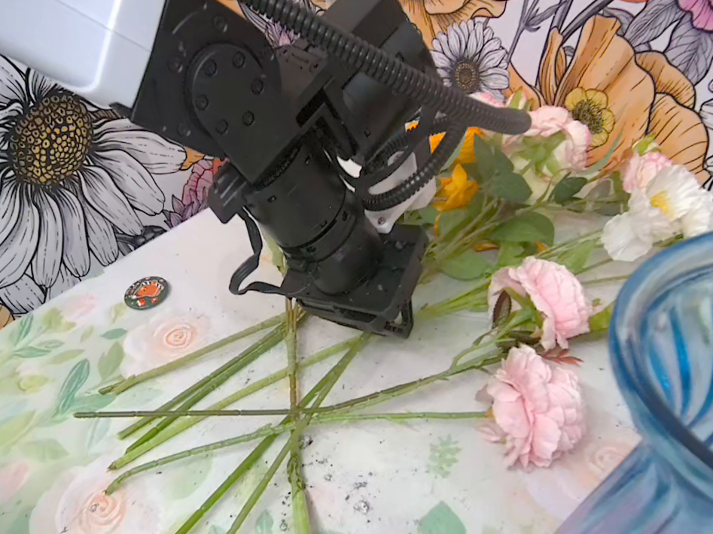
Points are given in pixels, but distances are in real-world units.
**how far is it the spot at pixel 380,261 to the spot at pixel 121,134
A rough figure will do. Reply in plain English.**
Close to 17 inches.

**Which one is deeper in the image, the spot at pixel 121,134 or the spot at pixel 380,261? Reply in plain English.**
That's the spot at pixel 121,134.

**what is distance between the spot at pixel 455,44 and the spot at pixel 220,405
A rough figure will do. Reply in plain English.**
Approximately 21 inches.

**Find the distance between the spot at pixel 455,44 and the camera. A rough figure will do. Reply in plain English.**
It's roughly 29 inches from the lens.

**If I'm looking through this camera, how far away is the spot at pixel 138,254? A rough figure will do. Reply in plain English.**
24 inches, roughly.

**What's the depth to the spot at pixel 240,131? A rough figure will do. Reply in plain English.**
Approximately 10 inches.

